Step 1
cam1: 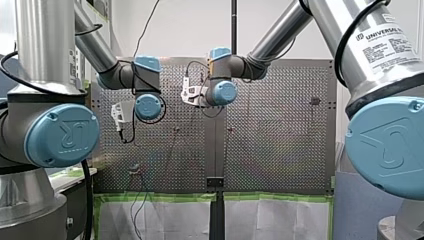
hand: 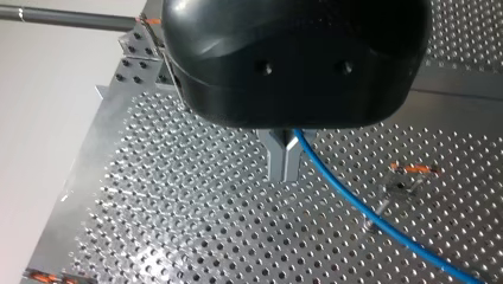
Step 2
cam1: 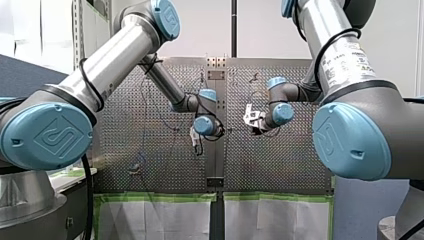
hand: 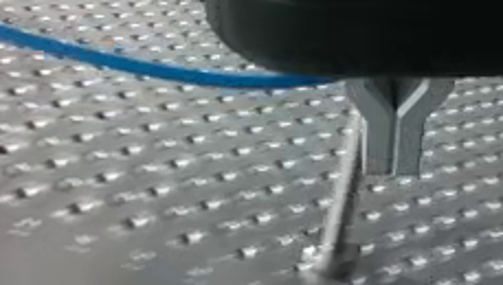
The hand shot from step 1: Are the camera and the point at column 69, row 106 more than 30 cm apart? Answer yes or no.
Yes.

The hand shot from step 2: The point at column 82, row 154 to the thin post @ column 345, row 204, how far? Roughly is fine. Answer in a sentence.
The vector from the point at column 82, row 154 to the thin post @ column 345, row 204 has a length of 11 cm.

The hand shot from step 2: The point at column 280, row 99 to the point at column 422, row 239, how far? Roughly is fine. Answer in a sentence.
The distance of the point at column 280, row 99 from the point at column 422, row 239 is about 11 cm.

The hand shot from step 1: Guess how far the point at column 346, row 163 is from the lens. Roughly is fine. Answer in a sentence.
Looking through the camera, the point at column 346, row 163 is about 49 cm away.

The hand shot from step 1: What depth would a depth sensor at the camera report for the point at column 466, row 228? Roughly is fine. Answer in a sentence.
Seen from the camera, the point at column 466, row 228 lies at a depth of 44 cm.

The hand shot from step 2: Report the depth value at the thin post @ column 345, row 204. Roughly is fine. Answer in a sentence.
The thin post @ column 345, row 204 is at a depth of 23 cm.

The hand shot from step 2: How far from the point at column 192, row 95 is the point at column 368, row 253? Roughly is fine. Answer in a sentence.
From the point at column 368, row 253 to the point at column 192, row 95 it is 12 cm.

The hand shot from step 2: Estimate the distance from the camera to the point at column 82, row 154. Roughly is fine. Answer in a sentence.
In camera coordinates, the point at column 82, row 154 has a depth of 27 cm.

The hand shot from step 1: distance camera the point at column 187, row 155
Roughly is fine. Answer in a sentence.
The point at column 187, row 155 sits 51 cm from the camera.

